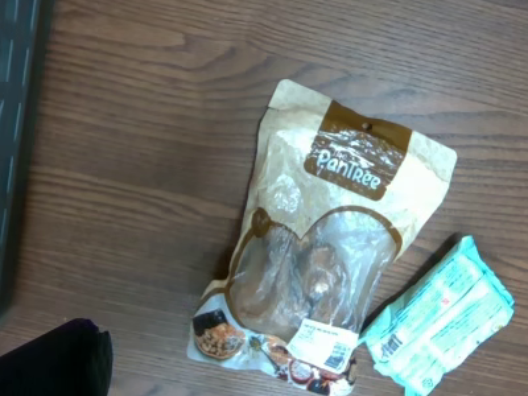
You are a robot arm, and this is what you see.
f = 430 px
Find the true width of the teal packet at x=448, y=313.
approx. 7.3 cm

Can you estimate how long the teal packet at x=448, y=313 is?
approx. 12.1 cm

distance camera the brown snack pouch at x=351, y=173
approx. 33.3 cm

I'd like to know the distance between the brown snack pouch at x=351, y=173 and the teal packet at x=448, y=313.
approx. 13.6 cm

